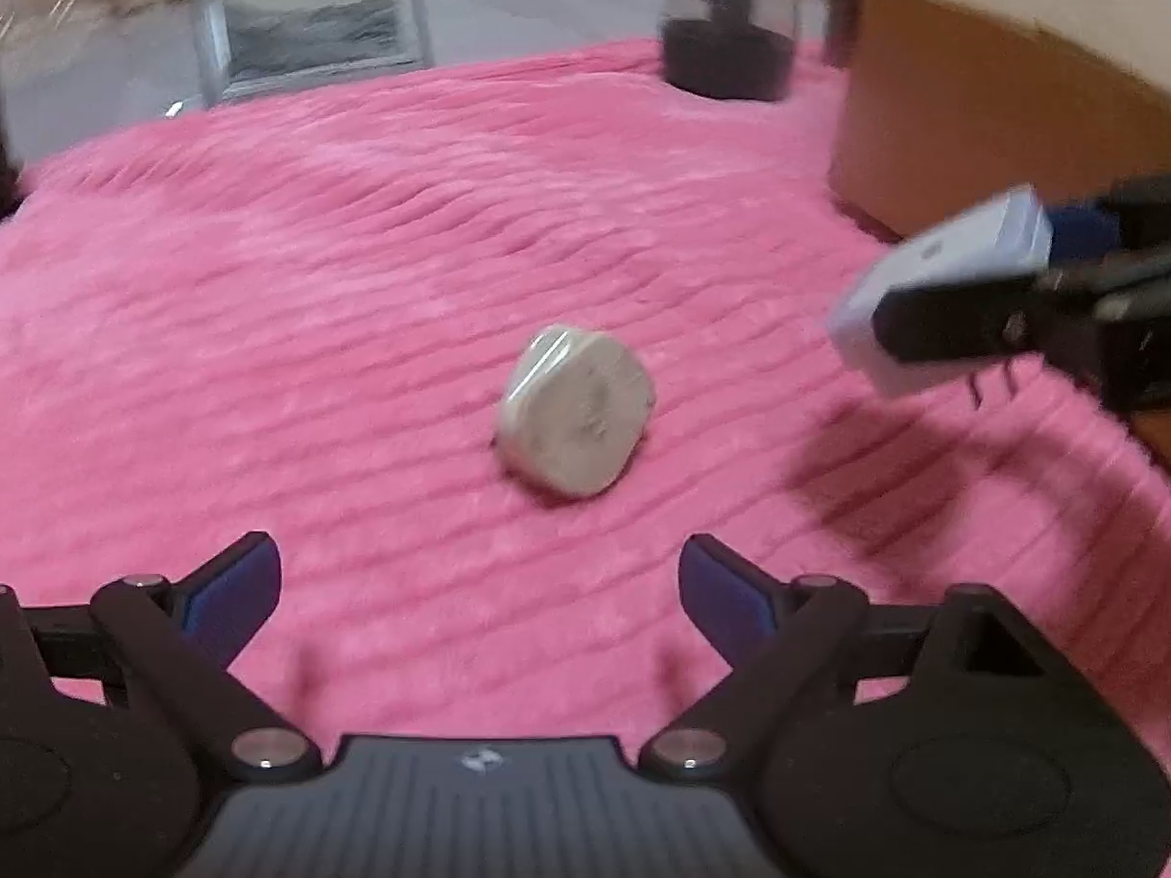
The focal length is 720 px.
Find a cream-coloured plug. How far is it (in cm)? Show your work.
Pixel: (577, 411)
Opposite edges: (534, 485), (611, 337)
Size in pixels = √((611 - 534)² + (485 - 337)²) = 167 px
Real size ≈ 5.3 cm
Distance from the camera = focal length × real size / size in pixels = 720 × 5.3 / 167 = 22.9 cm
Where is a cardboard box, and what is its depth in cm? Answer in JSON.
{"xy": [1008, 135], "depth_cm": 24.9}
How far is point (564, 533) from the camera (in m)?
0.212
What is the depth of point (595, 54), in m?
0.637
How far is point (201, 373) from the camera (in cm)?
27.9
